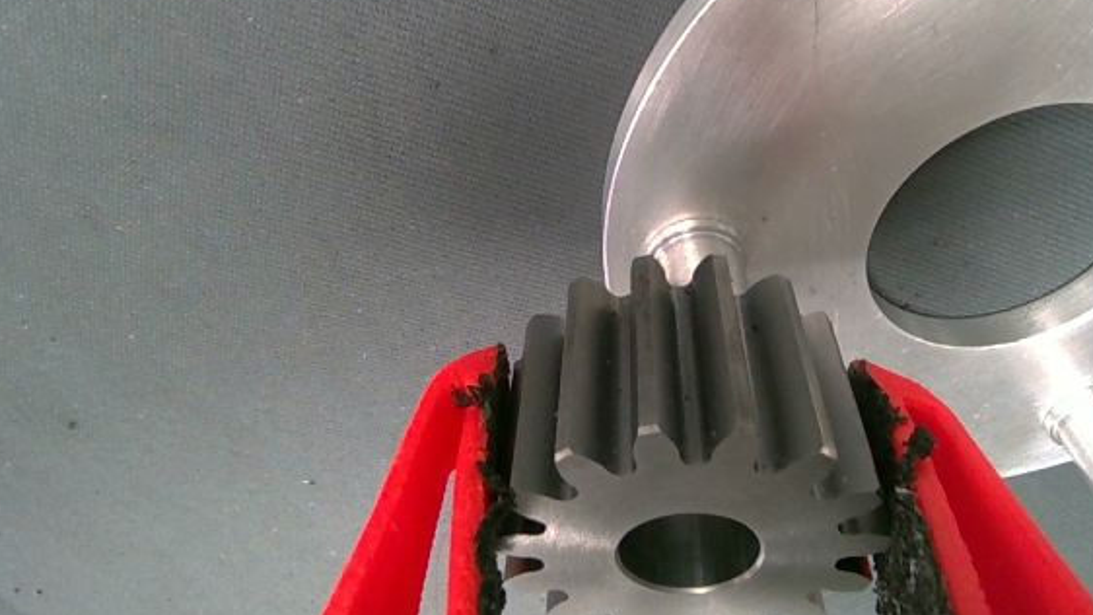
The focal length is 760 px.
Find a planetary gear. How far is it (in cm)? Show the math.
Location: (683, 471)
Opposite edges: (517, 431), (872, 458)
Size in pixels = sqrt((872 - 517)^2 + (458 - 431)^2) = 356 px
Physical size ≈ 3.7 cm
Distance = focal length * physical size / size in pixels = 760 * 3.7 / 356 = 7.9 cm
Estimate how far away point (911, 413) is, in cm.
7.9
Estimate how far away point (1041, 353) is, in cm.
13.3
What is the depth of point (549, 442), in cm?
7.9
